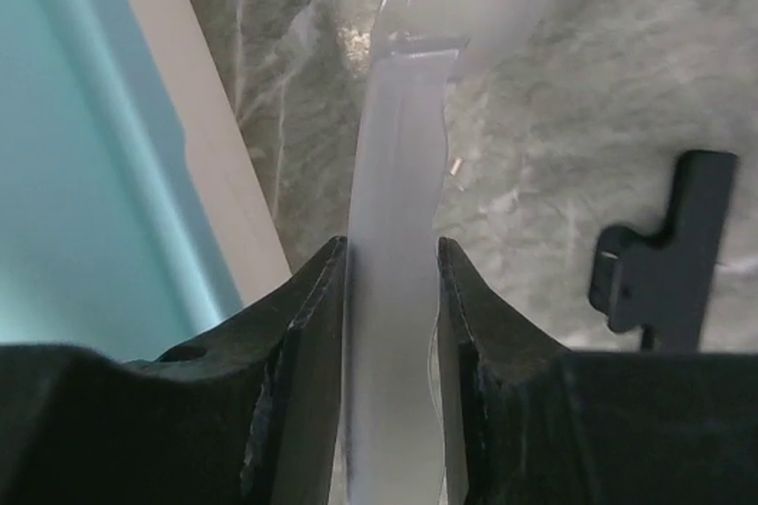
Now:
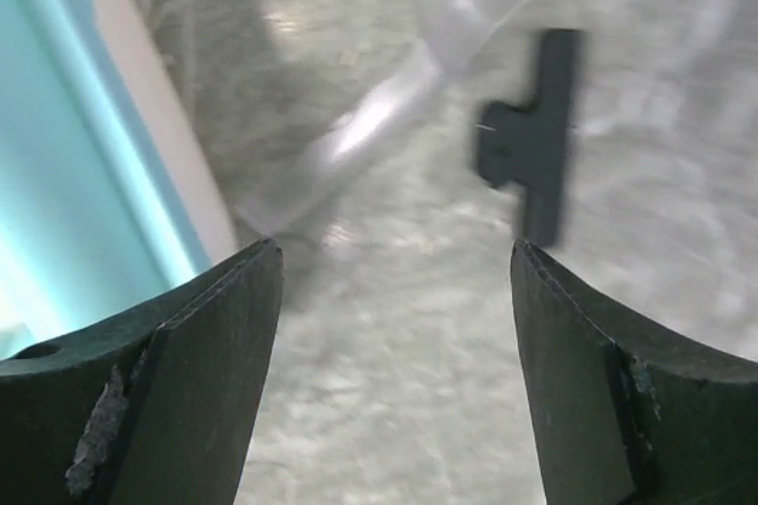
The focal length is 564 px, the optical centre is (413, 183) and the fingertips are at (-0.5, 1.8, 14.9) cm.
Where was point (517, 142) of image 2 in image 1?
[646, 277]
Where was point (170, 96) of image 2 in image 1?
[253, 194]
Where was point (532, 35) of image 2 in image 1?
[674, 154]
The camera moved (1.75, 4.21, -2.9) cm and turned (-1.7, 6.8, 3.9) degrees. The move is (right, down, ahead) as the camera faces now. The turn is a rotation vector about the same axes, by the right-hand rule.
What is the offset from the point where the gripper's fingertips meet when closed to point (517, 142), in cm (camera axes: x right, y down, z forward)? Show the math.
Match in image 1: (646, 277)
Lens distortion: small
With the camera's turn undone = (646, 277) rotated by (1.7, -6.8, -3.9) degrees = (575, 243)
Disparity in y = 243 - 142 = 101 px
Pixels from centre = 243 - 183 = 60 px
Depth = (focal length · move down - pixels from centre · move ahead) / disparity = (564 · 4.21 - 60 · (-2.9)) / 101 = (2374.44 - (-174)) / 101 = 2548.44 / 101 = 25.2 cm
Right of the camera = (x - centre x) · depth / focal length = (517 - 413) · 25.2 / 564 = 4.6 cm
Down from the camera = (y - centre y) · depth / focal length = (142 - 183) · 25.2 / 564 = -1.8 cm
From the fingertips = (right, down, depth) - fingertips = (4.6, -1.8, 25.2) - (-0.5, 1.8, 14.9) = (5.1, -3.6, 10.3) cm
Between the fingers? no
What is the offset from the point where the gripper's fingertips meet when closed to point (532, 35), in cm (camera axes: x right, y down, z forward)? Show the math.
Match in image 1: (674, 154)
Lens distortion: small
With the camera's turn undone = (674, 154) rotated by (1.7, -6.8, -3.9) degrees = (594, 124)
Disparity in y = 124 - 35 = 89 px
Pixels from centre = 124 - 183 = -59 px
Depth = (focal length · move down - pixels from centre · move ahead) / disparity = (564 · 4.21 - (-59) · (-2.9)) / 89 = (2374.44 - 171.1) / 89 = 2203.34 / 89 = 24.8 cm
Right of the camera = (x - centre x) · depth / focal length = (532 - 413) · 24.8 / 564 = 5.2 cm
Down from the camera = (y - centre y) · depth / focal length = (35 - 183) · 24.8 / 564 = -6.5 cm
From the fingertips = (right, down, depth) - fingertips = (5.2, -6.5, 24.8) - (-0.5, 1.8, 14.9) = (5.7, -8.3, 9.9) cm
Between the fingers? no
